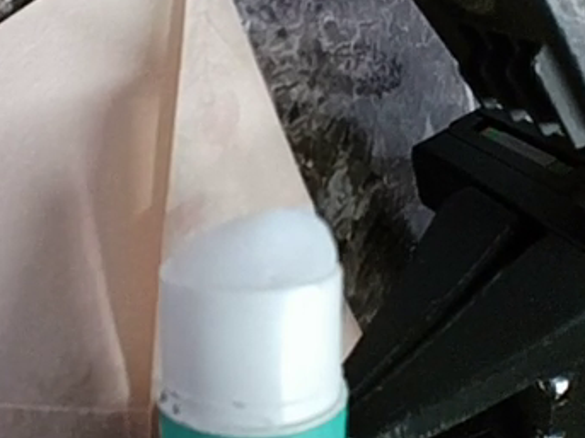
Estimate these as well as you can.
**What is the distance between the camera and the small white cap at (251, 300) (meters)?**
0.06 m

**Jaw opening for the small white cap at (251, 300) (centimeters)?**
2 cm

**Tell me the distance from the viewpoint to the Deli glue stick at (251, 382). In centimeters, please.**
6 cm

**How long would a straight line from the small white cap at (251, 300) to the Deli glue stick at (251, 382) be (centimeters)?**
1 cm

